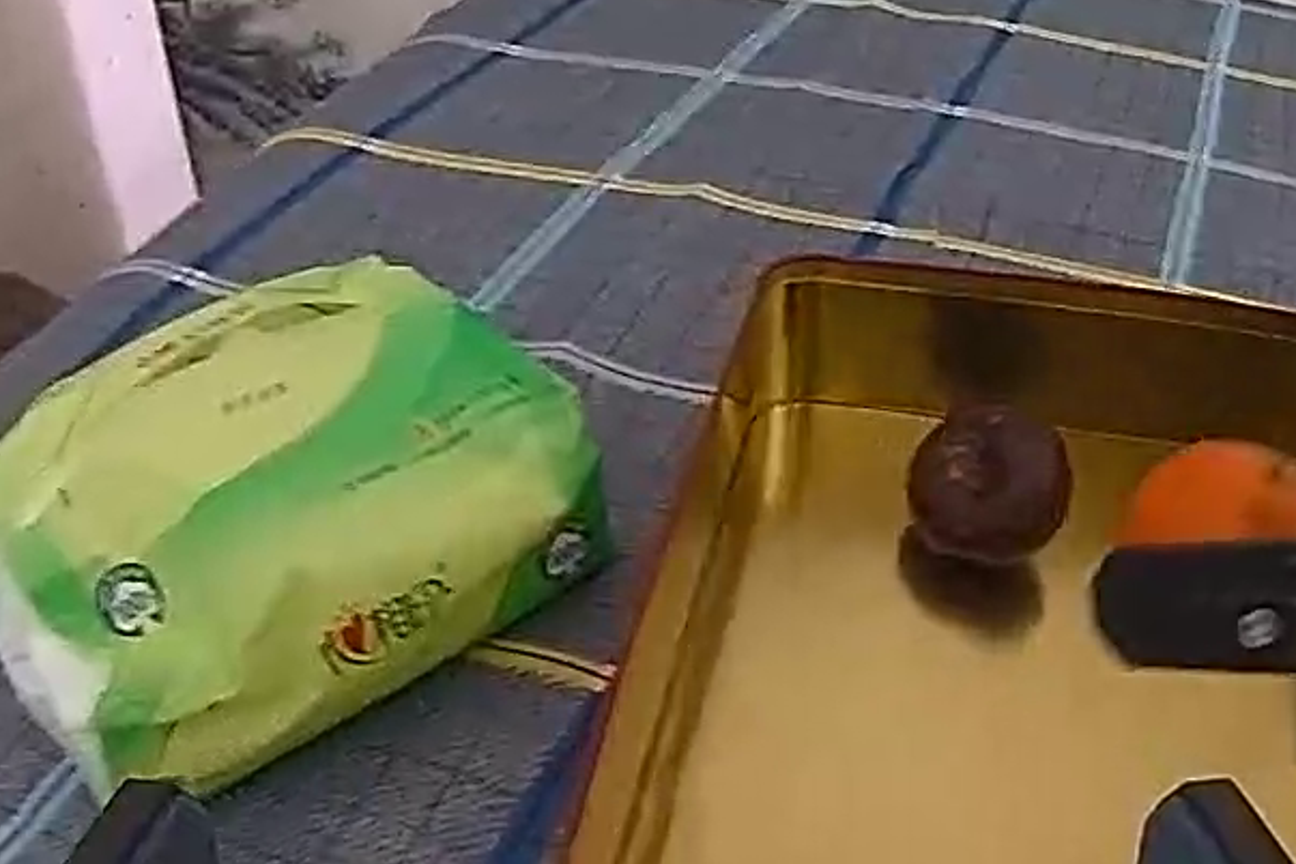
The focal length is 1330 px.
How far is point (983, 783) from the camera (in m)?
0.270
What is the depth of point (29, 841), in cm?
25.6
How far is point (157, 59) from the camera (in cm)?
102.8
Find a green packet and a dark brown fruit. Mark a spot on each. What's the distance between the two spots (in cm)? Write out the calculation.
Green packet: at (263, 514), depth ≈ 25.9 cm
Dark brown fruit: at (991, 476), depth ≈ 30.6 cm
Offset in the image plane ≈ 15.8 cm
Depth offset = 30.6 - 25.9 = 4.7 cm
Total distance = sqrt(offset in the image plane^2 + depth offset^2) = sqrt(15.8^2 + 4.7^2) = 16.5 cm
